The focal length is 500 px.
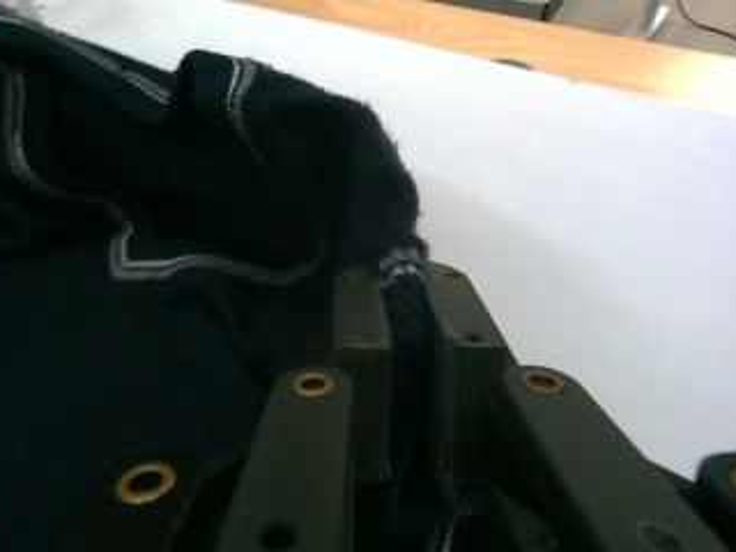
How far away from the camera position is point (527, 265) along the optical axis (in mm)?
230

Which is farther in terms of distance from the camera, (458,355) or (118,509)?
(458,355)

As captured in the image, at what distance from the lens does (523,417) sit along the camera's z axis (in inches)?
2.56

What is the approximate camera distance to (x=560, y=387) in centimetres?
7.1

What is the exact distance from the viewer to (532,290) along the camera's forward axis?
221mm

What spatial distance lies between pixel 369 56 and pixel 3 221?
0.820ft

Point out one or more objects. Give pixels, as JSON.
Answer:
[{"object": "vest", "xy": [325, 196]}]

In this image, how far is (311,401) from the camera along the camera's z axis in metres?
0.067

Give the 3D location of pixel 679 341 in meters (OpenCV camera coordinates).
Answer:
(0.122, 0.026, 0.200)

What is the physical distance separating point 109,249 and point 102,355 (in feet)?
0.188

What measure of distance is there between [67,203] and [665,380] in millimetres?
263

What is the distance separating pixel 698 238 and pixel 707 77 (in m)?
0.171

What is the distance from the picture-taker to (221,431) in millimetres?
162

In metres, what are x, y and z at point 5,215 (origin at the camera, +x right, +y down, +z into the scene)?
(-0.164, -0.028, 0.219)

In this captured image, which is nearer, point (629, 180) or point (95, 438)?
point (95, 438)

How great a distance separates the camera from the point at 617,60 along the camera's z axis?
0.354 meters

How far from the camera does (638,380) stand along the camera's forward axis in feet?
0.629

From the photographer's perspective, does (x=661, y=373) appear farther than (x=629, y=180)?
No
